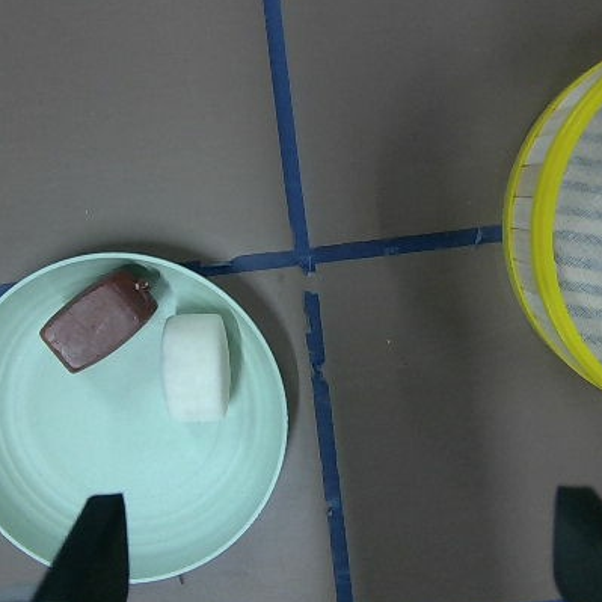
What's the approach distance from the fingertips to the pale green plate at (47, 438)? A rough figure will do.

11 inches

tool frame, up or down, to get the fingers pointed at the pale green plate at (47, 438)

down

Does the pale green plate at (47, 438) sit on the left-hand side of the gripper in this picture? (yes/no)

yes

